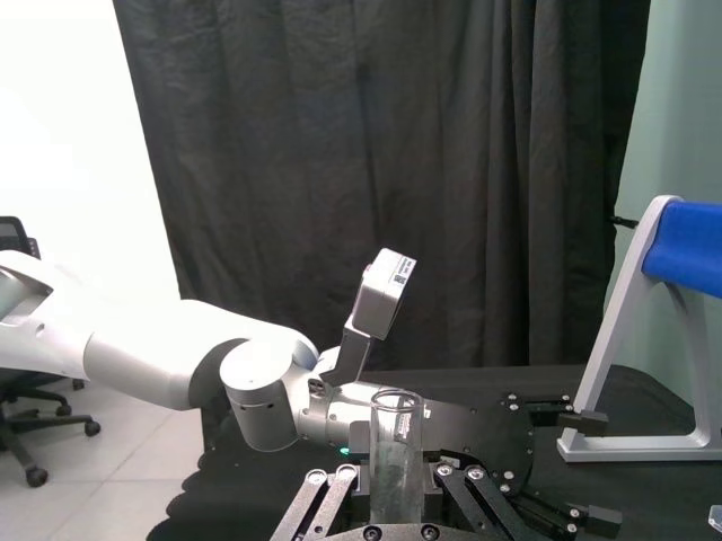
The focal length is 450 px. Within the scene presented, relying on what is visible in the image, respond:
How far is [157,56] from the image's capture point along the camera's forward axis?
4.037ft

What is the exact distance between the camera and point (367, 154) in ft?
3.730

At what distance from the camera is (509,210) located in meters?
0.932

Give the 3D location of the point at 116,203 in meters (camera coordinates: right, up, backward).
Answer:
(-1.136, 0.339, -2.015)

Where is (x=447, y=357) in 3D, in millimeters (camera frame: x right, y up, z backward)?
(218, -215, -1187)

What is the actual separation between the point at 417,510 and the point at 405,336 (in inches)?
42.79

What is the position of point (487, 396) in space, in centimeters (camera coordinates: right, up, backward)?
(17.1, -16.6, -61.9)

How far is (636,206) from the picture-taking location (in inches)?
44.74

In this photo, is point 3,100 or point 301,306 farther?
point 3,100

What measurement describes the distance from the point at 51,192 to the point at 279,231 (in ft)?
5.027

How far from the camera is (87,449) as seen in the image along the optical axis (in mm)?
1883

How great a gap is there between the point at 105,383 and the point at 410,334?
89.2cm

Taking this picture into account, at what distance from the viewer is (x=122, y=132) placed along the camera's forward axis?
191.6 cm

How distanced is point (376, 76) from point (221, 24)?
45.4 cm

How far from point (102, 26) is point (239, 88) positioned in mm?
1114

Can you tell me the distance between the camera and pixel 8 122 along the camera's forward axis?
2048 millimetres

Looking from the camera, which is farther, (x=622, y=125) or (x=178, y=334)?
(x=622, y=125)

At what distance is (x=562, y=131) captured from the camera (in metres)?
0.763

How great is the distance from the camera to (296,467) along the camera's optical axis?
491 mm

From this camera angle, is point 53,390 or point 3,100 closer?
point 3,100

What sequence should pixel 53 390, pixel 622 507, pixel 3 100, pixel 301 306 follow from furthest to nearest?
pixel 53 390, pixel 3 100, pixel 301 306, pixel 622 507

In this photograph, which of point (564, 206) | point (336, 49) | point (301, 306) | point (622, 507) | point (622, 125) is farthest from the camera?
point (301, 306)

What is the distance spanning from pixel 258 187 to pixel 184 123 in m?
0.281
